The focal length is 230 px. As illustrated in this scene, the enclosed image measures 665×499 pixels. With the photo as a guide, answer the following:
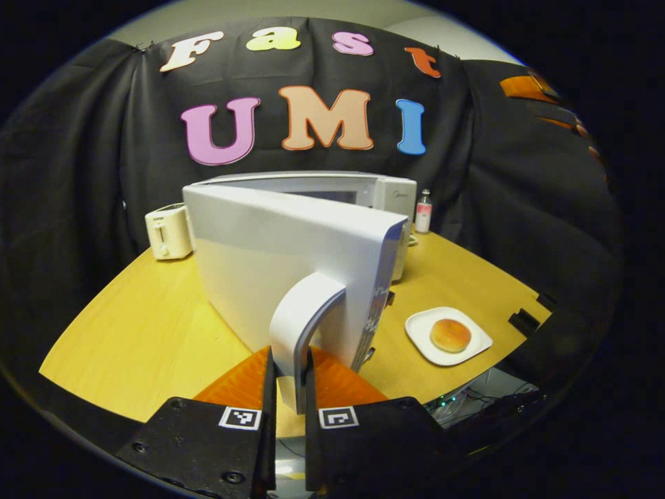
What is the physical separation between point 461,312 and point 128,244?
110.5cm

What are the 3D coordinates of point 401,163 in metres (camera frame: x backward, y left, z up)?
(-0.798, -0.289, 0.383)

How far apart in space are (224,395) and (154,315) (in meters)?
0.347

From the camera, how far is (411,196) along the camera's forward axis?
36.8 centimetres

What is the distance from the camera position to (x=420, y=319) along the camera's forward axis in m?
0.338

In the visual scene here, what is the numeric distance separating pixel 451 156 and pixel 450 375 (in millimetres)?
981

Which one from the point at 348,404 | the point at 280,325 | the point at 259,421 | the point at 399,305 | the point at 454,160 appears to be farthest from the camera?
the point at 454,160

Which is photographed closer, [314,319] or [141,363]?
[314,319]

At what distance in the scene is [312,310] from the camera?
98mm

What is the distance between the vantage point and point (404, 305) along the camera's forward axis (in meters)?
0.386

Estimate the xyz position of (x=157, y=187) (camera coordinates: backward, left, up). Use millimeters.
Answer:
(-612, 643, 280)

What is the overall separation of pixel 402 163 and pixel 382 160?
0.312 ft

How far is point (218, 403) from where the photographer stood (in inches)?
2.53

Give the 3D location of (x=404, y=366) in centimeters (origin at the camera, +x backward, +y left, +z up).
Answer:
(-24.7, -10.5, -17.2)

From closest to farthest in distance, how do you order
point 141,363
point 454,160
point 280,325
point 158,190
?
point 280,325
point 141,363
point 158,190
point 454,160

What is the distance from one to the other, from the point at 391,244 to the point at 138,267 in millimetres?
663

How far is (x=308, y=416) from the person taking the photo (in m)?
0.064

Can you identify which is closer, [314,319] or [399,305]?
[314,319]

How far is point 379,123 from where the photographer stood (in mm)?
711

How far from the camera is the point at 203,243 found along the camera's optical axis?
0.243 m

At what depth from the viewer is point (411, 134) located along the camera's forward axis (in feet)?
2.472
